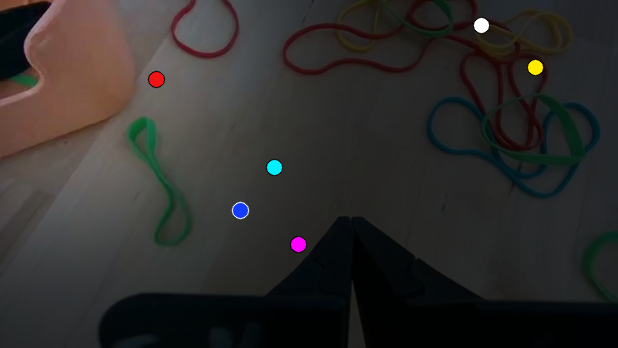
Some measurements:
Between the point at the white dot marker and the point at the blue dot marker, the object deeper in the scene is the point at the white dot marker.
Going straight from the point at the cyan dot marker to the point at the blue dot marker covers 3.1 centimeters.
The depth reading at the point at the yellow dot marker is 21.3 centimeters.
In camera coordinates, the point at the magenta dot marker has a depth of 17.1 centimeters.
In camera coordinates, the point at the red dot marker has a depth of 19.1 centimeters.
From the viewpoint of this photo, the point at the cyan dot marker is 18.2 centimeters away.
